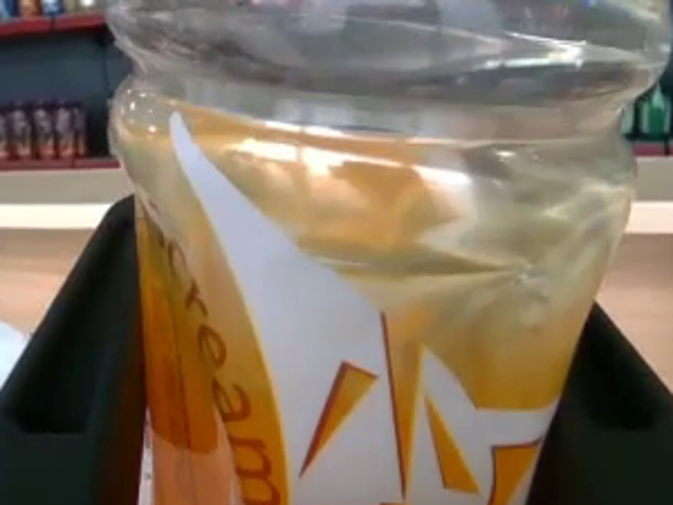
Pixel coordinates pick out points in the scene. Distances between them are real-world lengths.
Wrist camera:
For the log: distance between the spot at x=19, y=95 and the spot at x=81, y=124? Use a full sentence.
The 3D distance between the spot at x=19, y=95 and the spot at x=81, y=124 comes to 31.8 cm.
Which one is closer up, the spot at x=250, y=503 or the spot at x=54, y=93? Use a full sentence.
Looking at the spot at x=250, y=503 and the spot at x=54, y=93, what sits nearer the lens is the spot at x=250, y=503.
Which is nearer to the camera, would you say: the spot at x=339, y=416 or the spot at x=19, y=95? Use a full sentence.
In the comparison between the spot at x=339, y=416 and the spot at x=19, y=95, the closer to the camera is the spot at x=339, y=416.
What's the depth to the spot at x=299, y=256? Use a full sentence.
From where the picture was taken, the spot at x=299, y=256 is about 7.4 cm away.
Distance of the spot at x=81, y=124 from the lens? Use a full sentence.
The distance between the lens and the spot at x=81, y=124 is 191.2 cm.
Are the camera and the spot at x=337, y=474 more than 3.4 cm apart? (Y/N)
Y
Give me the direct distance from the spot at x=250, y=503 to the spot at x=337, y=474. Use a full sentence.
As the crow flies, the spot at x=250, y=503 to the spot at x=337, y=474 is 1.2 cm.
